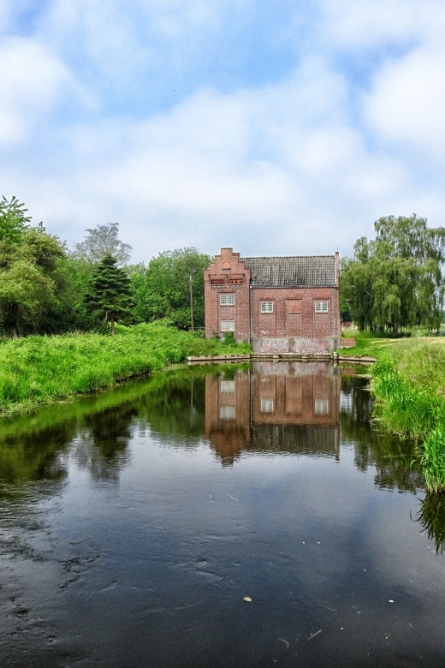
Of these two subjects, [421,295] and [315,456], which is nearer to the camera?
[315,456]

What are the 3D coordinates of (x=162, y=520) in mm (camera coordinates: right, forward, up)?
(-871, 7473, -2687)

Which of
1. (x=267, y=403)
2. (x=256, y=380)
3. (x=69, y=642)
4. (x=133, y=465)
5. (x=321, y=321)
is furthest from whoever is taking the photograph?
(x=321, y=321)

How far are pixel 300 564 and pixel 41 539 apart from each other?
3391mm

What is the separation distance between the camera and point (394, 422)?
12906mm

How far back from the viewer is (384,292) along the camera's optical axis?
4444 centimetres

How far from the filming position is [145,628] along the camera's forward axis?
16.1 feet

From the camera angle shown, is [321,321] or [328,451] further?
[321,321]

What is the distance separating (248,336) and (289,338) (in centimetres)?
350

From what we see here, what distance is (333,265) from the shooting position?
1741 inches

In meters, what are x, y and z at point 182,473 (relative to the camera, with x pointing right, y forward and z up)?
(-0.76, 9.91, -2.66)

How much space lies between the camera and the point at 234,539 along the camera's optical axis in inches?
268

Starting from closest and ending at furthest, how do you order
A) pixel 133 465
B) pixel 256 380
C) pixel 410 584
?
1. pixel 410 584
2. pixel 133 465
3. pixel 256 380

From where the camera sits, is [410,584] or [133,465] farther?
[133,465]

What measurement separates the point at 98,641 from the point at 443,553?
434cm

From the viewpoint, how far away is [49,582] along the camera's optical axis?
5.72 metres

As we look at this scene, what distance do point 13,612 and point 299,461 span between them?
678 cm

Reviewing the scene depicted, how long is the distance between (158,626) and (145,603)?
0.42 metres

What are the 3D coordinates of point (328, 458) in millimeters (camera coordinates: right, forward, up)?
(2255, 11047, -2657)

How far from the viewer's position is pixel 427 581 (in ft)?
19.0

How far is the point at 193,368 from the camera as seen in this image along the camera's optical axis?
32.3 metres

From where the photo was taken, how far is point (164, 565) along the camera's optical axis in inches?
240

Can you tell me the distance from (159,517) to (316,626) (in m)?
3.20
